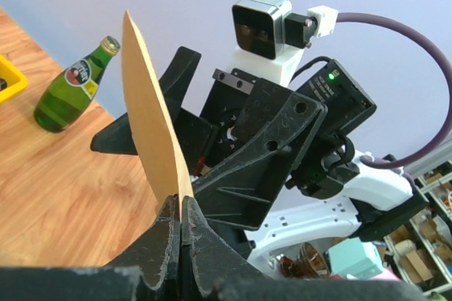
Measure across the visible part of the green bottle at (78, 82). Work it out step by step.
Real size ~ 5.7 cm
Opposite edges: (66, 70), (93, 97)
Size in the image = sqrt((93 - 66)**2 + (97 - 70)**2) = 38 px
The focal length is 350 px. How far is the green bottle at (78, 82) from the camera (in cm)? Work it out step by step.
Distance from the camera = focal length * real size / size in the image = 350 * 5.7 / 38 = 52.5 cm
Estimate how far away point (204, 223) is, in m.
0.112
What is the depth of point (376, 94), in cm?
69.1
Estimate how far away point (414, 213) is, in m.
0.520
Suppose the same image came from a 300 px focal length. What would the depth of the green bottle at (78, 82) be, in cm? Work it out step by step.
Distance from the camera = focal length * real size / size in the image = 300 * 5.7 / 38 = 45.0 cm
